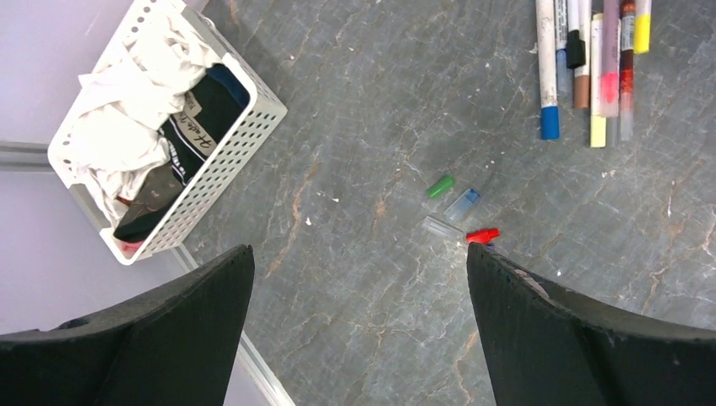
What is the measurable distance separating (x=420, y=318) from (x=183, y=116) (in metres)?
0.363

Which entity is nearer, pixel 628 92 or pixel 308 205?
pixel 628 92

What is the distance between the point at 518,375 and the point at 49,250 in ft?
1.921

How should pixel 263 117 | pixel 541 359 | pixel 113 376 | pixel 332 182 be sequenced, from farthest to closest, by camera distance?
pixel 332 182, pixel 263 117, pixel 541 359, pixel 113 376

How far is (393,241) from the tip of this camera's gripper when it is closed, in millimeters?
281

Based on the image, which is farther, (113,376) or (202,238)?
(202,238)

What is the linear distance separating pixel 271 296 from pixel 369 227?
17.0 cm

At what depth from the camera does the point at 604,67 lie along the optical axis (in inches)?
13.02

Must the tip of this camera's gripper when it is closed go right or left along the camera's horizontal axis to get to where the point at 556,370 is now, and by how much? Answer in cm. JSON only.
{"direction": "right", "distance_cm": 4.4}

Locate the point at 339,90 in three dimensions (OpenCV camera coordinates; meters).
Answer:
(-0.028, -0.136, 0.435)

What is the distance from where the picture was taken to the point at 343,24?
428mm

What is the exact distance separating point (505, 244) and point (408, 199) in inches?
4.51

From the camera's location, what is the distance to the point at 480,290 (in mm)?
130

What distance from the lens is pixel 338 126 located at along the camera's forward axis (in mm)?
439

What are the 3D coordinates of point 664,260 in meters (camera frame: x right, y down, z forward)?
(0.283, 0.053, 0.340)

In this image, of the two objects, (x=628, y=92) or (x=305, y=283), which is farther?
(x=305, y=283)

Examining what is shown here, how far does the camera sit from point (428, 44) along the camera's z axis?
0.397 meters

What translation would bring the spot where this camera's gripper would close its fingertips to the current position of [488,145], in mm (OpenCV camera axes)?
(134, -80, 235)

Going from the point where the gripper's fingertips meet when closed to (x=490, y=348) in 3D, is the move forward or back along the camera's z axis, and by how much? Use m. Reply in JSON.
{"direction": "back", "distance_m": 0.029}

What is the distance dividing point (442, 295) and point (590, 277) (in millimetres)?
149

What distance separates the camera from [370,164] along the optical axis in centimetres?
43.0

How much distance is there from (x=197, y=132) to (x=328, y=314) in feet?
0.882

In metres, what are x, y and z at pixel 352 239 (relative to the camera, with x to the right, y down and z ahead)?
(-0.014, 0.043, 0.444)

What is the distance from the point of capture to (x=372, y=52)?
419 mm

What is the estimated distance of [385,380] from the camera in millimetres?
443

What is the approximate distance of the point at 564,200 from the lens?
0.364 meters

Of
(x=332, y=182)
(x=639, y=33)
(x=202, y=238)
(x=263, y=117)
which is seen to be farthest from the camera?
(x=202, y=238)
